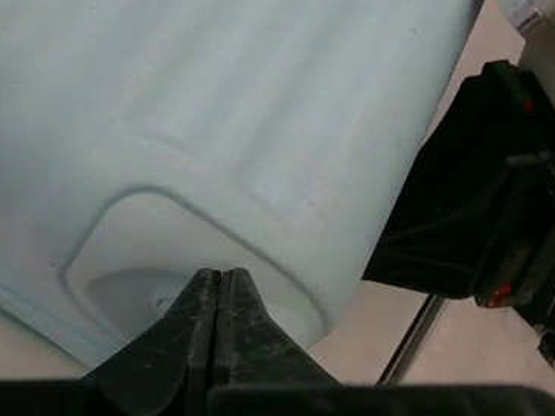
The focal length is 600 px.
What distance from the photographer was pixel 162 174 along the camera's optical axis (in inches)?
5.66

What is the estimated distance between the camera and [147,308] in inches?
5.98

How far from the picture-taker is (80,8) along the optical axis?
0.149 m

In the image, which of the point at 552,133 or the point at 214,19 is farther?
the point at 552,133

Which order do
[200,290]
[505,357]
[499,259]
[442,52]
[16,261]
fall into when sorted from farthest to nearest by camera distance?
[505,357] > [499,259] > [442,52] > [16,261] > [200,290]

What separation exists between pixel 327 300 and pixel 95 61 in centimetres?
8.6

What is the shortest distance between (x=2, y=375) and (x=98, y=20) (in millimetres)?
242

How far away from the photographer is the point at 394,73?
18.8 centimetres

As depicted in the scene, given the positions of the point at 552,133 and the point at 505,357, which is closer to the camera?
the point at 552,133

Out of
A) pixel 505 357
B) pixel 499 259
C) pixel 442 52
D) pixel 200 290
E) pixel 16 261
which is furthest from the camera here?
pixel 505 357

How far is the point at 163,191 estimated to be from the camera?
0.143 m

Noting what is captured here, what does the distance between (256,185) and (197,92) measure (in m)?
0.029

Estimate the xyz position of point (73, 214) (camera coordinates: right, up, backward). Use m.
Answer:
(-0.049, -0.001, -0.140)

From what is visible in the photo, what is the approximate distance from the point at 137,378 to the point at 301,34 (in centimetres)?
12.8

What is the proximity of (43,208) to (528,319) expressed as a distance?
45.1 cm

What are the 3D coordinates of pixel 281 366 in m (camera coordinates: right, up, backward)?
(0.000, -0.022, -0.083)

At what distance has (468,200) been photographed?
0.252 metres

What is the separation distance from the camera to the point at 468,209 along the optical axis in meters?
0.253

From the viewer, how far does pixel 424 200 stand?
271 millimetres

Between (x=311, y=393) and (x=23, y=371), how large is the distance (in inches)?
13.09

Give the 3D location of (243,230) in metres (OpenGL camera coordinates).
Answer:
(-0.009, -0.006, -0.148)

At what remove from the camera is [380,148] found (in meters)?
0.179

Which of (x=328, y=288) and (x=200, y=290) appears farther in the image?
(x=328, y=288)
